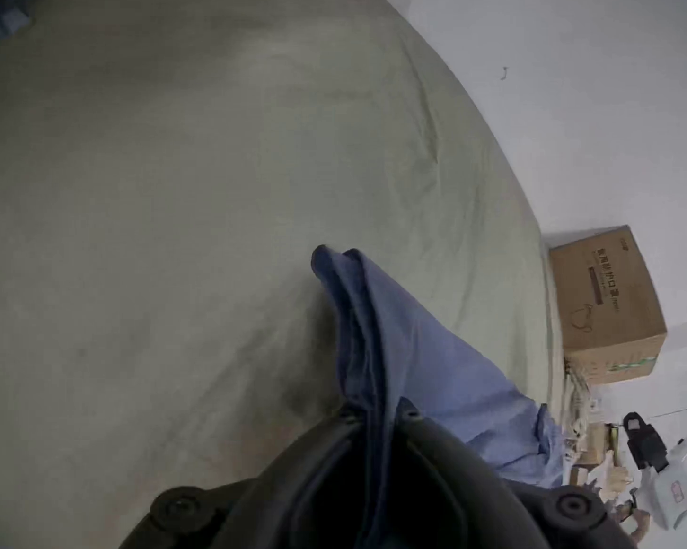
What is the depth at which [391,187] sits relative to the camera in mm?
228

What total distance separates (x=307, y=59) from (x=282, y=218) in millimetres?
177

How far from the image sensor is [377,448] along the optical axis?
82mm

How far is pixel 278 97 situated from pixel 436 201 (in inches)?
7.75

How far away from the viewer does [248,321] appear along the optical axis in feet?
0.40

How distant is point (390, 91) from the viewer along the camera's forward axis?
291 millimetres

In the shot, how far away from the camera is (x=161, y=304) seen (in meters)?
0.10

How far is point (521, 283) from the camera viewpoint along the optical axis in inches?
18.47

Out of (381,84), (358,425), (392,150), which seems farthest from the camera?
(381,84)

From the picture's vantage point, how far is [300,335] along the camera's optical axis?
136mm

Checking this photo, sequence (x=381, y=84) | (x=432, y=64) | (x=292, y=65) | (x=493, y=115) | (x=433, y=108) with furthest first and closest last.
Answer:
1. (x=493, y=115)
2. (x=432, y=64)
3. (x=433, y=108)
4. (x=381, y=84)
5. (x=292, y=65)

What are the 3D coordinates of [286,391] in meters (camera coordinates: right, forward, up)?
(-0.029, 0.122, -0.056)

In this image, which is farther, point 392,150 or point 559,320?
point 559,320

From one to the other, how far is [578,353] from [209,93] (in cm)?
127.8

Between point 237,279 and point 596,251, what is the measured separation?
148.6 cm

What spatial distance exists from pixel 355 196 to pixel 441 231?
0.12 metres

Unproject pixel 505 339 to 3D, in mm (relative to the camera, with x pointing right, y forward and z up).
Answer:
(231, 333, -93)

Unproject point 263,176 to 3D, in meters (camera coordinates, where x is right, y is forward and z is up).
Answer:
(-0.047, 0.146, 0.056)

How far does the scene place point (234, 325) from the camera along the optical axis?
11.6cm

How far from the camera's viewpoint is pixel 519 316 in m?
0.41

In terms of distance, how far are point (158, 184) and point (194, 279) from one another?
0.05 metres

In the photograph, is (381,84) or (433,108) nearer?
(381,84)

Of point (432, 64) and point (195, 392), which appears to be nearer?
point (195, 392)
